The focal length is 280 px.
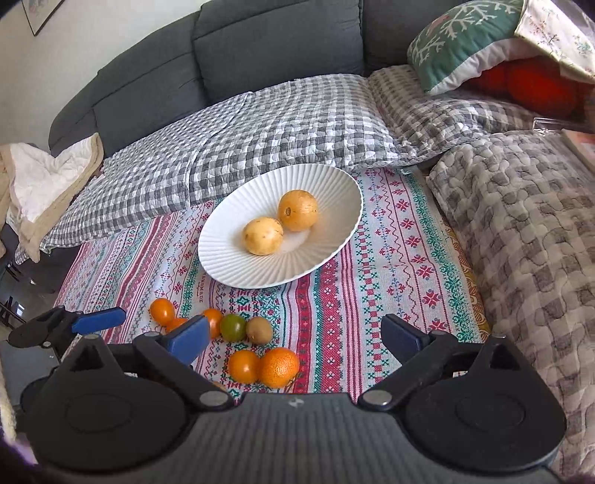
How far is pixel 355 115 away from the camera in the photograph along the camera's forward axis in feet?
1.472

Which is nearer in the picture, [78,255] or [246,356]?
[246,356]

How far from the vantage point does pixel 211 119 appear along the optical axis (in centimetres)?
69.5

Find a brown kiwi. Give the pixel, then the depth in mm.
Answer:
[259, 330], 260 mm

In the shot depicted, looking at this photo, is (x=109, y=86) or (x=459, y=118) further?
(x=109, y=86)

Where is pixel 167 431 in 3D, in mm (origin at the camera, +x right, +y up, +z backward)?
(-25, -35, -42)

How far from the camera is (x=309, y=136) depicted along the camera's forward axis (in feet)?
1.375

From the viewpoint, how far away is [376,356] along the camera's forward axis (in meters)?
0.221

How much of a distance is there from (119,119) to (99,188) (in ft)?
1.510

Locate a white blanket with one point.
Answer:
[48,175]

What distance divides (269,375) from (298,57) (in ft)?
2.732

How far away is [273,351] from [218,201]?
0.314m

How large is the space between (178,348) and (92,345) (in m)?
0.034

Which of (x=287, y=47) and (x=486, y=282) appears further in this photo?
(x=287, y=47)

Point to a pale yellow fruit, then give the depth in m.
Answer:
[263, 235], 0.319 m

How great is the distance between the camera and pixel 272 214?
38.6cm

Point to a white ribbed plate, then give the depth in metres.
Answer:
(335, 182), 0.351 metres

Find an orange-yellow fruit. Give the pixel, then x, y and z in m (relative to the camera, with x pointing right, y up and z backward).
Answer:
(298, 210), at (0.003, 0.049, -0.322)

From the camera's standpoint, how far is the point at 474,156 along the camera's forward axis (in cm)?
26.7

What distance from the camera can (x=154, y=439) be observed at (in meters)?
0.039

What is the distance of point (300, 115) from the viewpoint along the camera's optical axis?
1.613 feet

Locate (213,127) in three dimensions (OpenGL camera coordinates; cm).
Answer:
(-20.2, 31.0, -61.8)
